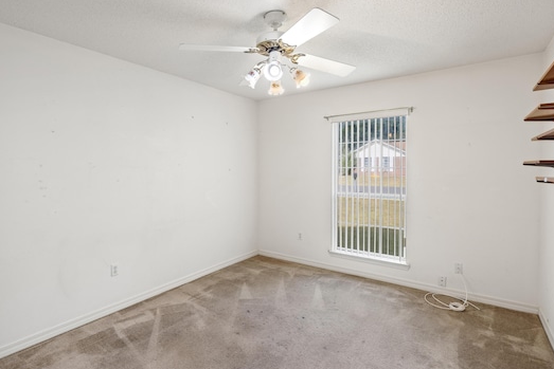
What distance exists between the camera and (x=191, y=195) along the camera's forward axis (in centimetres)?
377

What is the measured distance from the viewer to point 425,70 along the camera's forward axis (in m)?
3.37

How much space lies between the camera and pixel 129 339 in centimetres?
248

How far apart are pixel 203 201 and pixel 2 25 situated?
8.42ft

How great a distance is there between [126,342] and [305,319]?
155 centimetres

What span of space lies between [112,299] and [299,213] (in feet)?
8.52

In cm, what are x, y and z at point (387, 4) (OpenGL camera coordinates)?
(73, 121, -200)

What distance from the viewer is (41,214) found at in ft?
7.88

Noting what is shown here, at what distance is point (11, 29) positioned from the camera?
7.14ft

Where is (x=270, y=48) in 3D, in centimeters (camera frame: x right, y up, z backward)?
(-5, 97, -208)

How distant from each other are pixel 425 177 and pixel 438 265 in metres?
1.00

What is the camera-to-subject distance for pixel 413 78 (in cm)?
353

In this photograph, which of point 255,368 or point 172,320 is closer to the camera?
point 255,368

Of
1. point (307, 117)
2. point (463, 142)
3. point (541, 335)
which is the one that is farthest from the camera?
point (307, 117)

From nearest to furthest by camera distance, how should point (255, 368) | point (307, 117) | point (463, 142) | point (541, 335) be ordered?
1. point (255, 368)
2. point (541, 335)
3. point (463, 142)
4. point (307, 117)

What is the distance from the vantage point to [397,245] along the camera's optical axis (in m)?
3.80

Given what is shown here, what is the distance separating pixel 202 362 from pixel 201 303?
94 cm

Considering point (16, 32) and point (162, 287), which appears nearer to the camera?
point (16, 32)

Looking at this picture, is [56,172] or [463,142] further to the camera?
[463,142]

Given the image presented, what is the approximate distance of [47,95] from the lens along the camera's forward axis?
240cm

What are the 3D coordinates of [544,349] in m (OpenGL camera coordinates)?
(2.04, -1.26, -2.47)

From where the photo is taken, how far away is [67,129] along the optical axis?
254 cm

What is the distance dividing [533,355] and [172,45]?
380 cm
